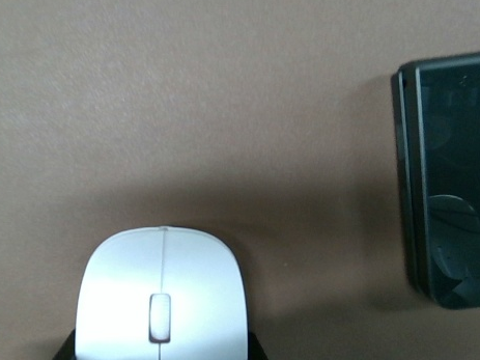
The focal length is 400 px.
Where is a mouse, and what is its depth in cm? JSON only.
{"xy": [161, 321], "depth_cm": 13.4}
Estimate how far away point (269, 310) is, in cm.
15.1
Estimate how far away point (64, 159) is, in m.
0.145
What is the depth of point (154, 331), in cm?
13.4
